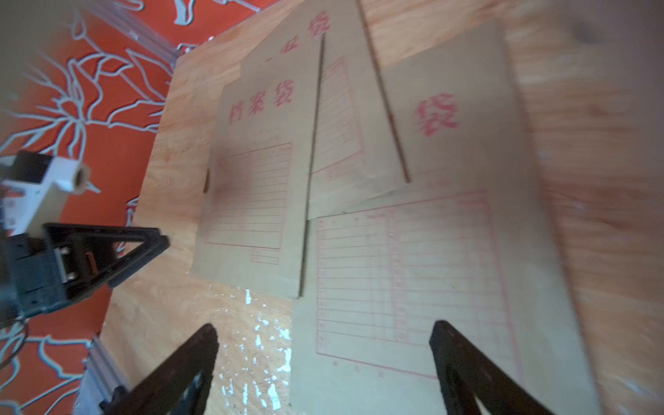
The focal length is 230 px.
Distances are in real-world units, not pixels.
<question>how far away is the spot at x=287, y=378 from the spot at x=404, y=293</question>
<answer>16.5 centimeters</answer>
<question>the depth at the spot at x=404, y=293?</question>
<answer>20.9 centimeters</answer>
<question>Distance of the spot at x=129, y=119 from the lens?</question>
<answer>61.9 centimeters</answer>
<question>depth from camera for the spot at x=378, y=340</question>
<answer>21.3 centimeters</answer>
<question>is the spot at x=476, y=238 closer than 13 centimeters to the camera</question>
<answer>No</answer>
